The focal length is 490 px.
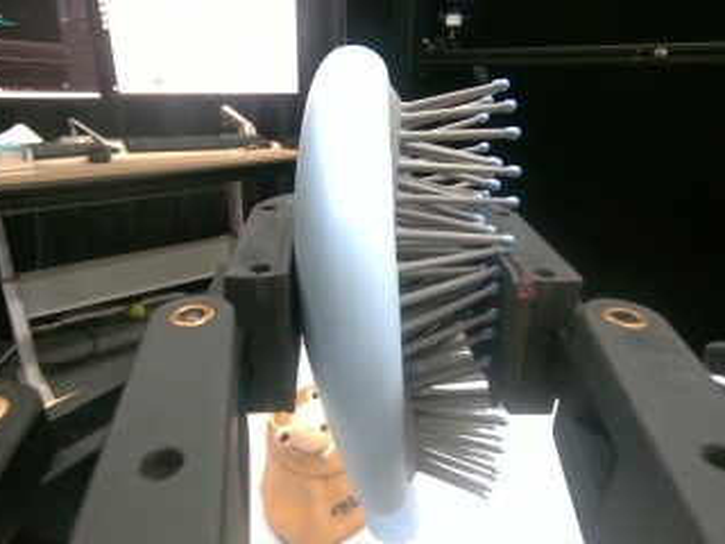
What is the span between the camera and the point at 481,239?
9.8cm

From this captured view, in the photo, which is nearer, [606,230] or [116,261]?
[606,230]

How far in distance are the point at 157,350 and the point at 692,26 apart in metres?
1.29

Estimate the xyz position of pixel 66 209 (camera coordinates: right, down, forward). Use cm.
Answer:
(-93.5, -19.7, 153.8)

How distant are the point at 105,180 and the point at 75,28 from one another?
662mm

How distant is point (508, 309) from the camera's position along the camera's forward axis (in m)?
0.09

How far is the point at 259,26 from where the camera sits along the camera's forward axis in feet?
5.29

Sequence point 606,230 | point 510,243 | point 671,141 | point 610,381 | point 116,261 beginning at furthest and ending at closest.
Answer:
1. point 116,261
2. point 606,230
3. point 671,141
4. point 510,243
5. point 610,381

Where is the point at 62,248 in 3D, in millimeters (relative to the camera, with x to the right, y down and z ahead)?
(-962, -76, 1556)

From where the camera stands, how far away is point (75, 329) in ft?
6.24

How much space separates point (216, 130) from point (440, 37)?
921 millimetres

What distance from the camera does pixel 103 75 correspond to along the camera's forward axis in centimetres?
143.8

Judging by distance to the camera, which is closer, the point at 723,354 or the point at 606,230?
the point at 723,354

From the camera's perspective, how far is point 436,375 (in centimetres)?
10.1

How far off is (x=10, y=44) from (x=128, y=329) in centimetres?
106.1

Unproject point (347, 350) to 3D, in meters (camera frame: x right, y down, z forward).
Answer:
(-0.002, 0.013, 0.081)

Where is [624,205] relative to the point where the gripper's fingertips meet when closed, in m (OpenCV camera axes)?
(0.620, -0.155, 1.066)

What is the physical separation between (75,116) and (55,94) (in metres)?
0.15

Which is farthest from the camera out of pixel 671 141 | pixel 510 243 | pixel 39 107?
pixel 39 107

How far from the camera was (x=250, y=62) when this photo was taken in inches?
64.39

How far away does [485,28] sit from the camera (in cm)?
137.3

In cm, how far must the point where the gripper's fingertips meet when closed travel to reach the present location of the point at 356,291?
3.1

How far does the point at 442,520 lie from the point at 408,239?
0.957 ft

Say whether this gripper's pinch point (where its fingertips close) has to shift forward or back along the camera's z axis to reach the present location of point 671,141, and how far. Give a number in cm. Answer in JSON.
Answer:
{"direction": "forward", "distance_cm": 96.3}

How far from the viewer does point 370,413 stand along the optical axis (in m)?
0.09

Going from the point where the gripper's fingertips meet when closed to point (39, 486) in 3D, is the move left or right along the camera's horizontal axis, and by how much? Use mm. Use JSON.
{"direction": "left", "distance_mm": 43}

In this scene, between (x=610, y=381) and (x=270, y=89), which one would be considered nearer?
(x=610, y=381)
